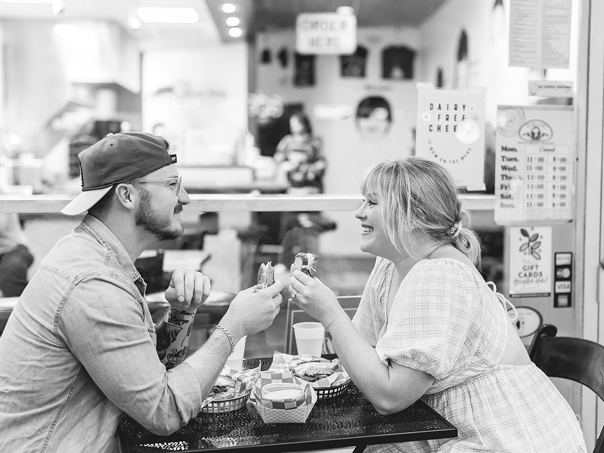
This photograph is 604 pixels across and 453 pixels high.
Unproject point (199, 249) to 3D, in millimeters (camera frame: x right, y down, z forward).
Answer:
(-524, 119, 2999)

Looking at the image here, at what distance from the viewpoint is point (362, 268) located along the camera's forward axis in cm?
350

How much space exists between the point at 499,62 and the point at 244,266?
5.34 ft

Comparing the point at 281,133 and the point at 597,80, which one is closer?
the point at 597,80

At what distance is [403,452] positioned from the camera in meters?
1.69

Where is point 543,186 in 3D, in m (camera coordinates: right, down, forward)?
(1.06, -0.18, 2.58)

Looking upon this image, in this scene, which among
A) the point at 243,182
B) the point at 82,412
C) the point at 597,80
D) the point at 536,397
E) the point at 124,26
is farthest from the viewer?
the point at 124,26

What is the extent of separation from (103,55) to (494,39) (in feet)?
18.4

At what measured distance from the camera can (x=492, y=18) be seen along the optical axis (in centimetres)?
298

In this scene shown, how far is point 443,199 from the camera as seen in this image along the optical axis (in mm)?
1733

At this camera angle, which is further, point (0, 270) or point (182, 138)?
point (182, 138)

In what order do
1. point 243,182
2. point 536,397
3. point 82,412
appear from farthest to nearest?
1. point 243,182
2. point 536,397
3. point 82,412

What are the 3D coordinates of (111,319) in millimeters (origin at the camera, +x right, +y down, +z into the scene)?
(-429, 209, 1317)

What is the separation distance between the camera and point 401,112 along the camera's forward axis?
343 inches

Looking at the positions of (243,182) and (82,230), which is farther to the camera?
(243,182)

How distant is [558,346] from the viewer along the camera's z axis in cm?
205

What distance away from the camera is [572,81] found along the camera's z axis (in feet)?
8.39

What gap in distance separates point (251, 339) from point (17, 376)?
4.28 ft

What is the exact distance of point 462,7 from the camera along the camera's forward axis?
4566 mm

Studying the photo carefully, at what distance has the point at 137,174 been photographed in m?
1.53

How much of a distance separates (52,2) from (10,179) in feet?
7.62

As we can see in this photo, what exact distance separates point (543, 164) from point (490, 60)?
0.84 meters

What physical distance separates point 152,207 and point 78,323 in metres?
0.38
